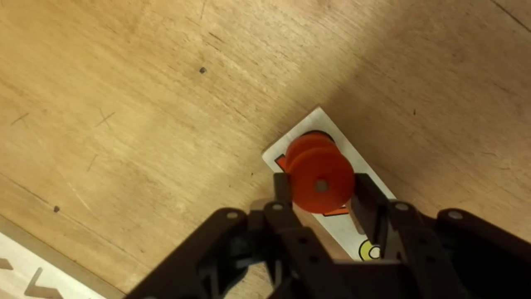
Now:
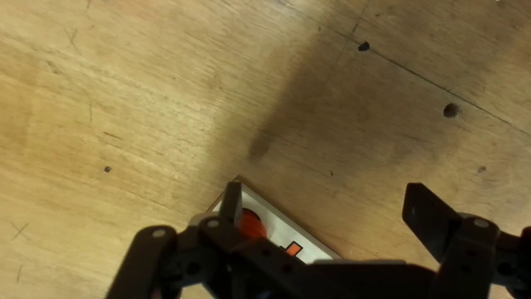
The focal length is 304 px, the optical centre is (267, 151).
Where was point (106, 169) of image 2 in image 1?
[201, 70]
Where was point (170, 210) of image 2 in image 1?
[249, 123]
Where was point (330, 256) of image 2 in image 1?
[395, 197]
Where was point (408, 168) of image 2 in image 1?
[491, 120]
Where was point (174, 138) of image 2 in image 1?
[272, 49]
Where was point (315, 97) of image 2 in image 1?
[416, 30]
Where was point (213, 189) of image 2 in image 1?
[296, 109]
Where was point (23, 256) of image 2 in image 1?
[100, 145]
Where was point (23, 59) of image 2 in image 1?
out of view
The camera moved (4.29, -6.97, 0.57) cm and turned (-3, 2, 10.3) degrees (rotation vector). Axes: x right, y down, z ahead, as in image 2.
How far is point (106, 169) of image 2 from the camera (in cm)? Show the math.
Match in image 1: (201, 70)
Lens distortion: small
With the camera's turn undone = (201, 70) rotated by (3, -2, -10.3) degrees = (174, 66)
Parallax in y = 66 − 169 = -103 px
Pixels from centre = 66 − 151 = -85 px
Depth = (focal length × move down − pixels from centre × move ahead) / parallax = (304 × (-6.97) − (-85) × 0.57) / (-103) = (-2118.88 − (-48.45)) / (-103) = -2070.43 / (-103) = 20.1 cm
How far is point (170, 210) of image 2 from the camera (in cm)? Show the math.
Match in image 1: (249, 123)
Lens distortion: small
With the camera's turn undone = (249, 123) rotated by (3, -2, -10.3) degrees = (232, 112)
Parallax in y = 112 − 210 = -98 px
Pixels from centre = 112 − 151 = -39 px
Depth = (focal length × move down − pixels from centre × move ahead) / parallax = (304 × (-6.97) − (-39) × 0.57) / (-98) = (-2118.88 − (-22.23)) / (-98) = -2096.65 / (-98) = 21.4 cm
